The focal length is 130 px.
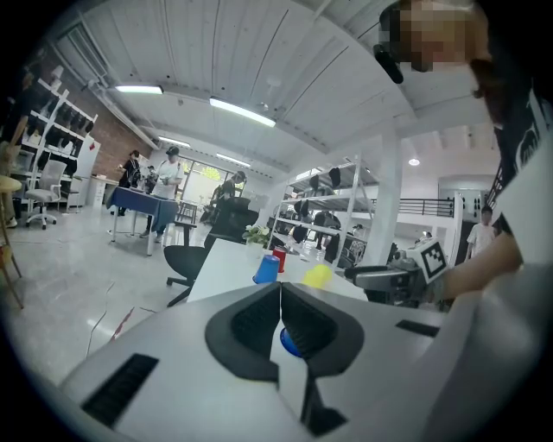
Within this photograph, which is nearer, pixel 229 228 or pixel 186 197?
pixel 229 228

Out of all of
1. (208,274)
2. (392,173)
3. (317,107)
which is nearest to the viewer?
(208,274)

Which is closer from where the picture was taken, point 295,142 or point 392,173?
point 392,173

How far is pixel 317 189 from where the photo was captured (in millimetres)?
2022

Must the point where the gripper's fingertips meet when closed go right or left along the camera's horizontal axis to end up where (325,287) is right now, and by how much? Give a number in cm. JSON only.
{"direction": "right", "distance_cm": 16.1}

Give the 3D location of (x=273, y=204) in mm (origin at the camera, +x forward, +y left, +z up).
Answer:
(5476, 197, 666)

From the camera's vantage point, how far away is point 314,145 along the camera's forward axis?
8.447 feet

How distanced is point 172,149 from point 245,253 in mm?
2304

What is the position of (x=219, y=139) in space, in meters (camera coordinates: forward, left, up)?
(3.430, 1.778, 2.466)

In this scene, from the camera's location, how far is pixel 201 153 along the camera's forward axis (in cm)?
442.3

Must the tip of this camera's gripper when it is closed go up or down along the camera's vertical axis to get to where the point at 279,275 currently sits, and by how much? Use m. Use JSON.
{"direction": "down", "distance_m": 0.143}

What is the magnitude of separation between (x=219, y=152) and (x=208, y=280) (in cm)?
510.7

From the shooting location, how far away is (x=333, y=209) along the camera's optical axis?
2263 millimetres

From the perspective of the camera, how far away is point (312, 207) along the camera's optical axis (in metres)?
2.534

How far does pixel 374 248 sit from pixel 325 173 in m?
1.246

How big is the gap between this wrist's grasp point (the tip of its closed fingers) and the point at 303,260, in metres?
0.683

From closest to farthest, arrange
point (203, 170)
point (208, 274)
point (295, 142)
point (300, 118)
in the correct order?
point (208, 274) < point (300, 118) < point (295, 142) < point (203, 170)

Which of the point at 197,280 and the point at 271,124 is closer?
the point at 197,280

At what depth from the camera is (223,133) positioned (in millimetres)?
3073

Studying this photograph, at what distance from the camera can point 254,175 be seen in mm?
5138

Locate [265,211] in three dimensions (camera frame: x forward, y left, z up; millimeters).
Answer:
(5472, 525, 372)

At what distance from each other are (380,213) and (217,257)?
1722 millimetres

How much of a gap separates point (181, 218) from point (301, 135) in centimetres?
404.5

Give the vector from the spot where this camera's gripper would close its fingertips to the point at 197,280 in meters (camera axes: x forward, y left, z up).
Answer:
(0.144, 0.191, -0.084)

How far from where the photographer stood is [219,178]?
478.8cm

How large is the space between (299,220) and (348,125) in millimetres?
1983

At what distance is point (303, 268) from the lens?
0.587 metres
